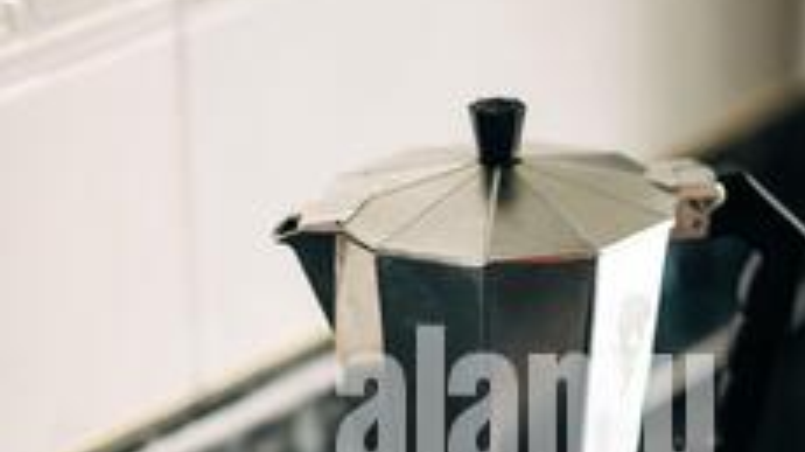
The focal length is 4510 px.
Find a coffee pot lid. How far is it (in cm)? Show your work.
Position in the image: (495, 201)
Opposite edges: (299, 218), (666, 194)
Size in pixels = √((666 − 299)² + (218 − 194)²) = 368 px
Actual size ≈ 10.9 cm
Depth = focal length × actual size / size in pixels = 4510 × 10.9 / 368 = 133.6 cm
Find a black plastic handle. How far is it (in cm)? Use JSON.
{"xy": [754, 310], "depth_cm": 140.1}
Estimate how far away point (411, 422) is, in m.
1.341
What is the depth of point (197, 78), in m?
1.452
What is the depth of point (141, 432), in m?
1.465
